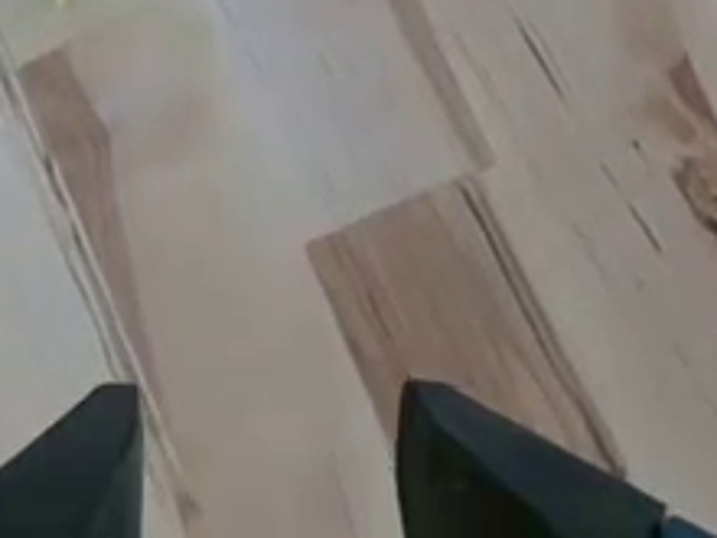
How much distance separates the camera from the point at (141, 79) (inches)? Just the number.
9
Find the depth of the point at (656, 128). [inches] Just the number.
9
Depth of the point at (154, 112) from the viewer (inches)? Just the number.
9
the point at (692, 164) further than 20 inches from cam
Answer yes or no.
no
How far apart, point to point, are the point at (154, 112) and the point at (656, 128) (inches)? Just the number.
4
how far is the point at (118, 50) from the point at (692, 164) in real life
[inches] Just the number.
5
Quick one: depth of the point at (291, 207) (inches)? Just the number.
9
